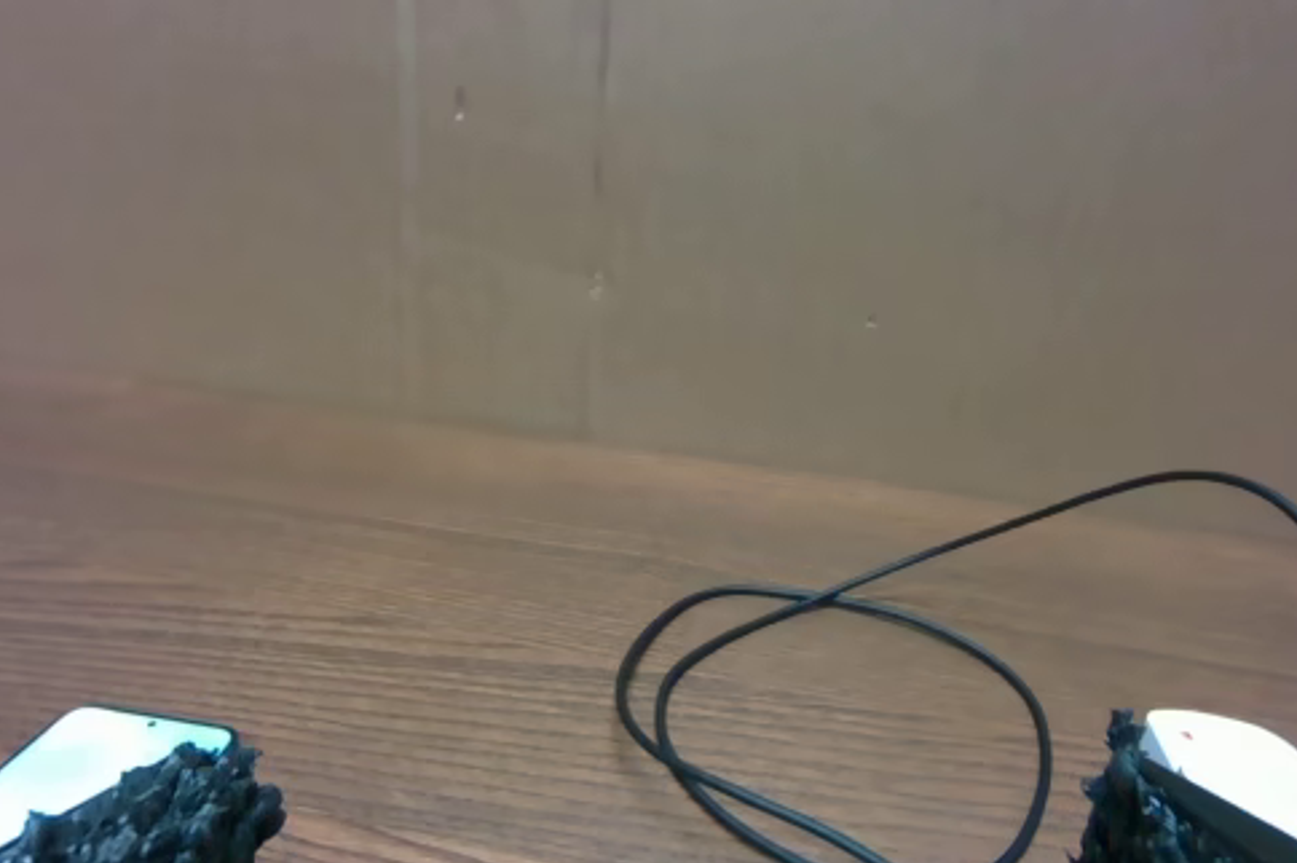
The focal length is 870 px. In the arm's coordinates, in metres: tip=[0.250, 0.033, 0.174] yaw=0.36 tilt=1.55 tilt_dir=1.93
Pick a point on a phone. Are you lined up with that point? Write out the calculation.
Phone: pixel (103, 741)
Going straight down, the gripper lands: below the picture
Error right in the picture: about -0.207 m
Error up in the picture: about 0.183 m
Picture right, in the arm's axes = (cos(yaw), sin(yaw)) = (cos(0.36), sin(0.36)) = (0.936, 0.352)
Picture up, in the arm's axes = (-sin(yaw), cos(yaw)) = (-0.352, 0.936)
Move = error right * picture right + error up * picture up = -0.207 * (0.936, 0.352) + 0.183 * (-0.352, 0.936) = (-0.258, 0.098) m
Goal = tip + move = (0.250, 0.033) + (-0.258, 0.098) = (-0.008, 0.131) m
Distance to move = sqrt((-0.258)^2 + 0.098^2) = 0.276 m
Lined up (within 0.02 m)? 0.276 >= 0.02, so no
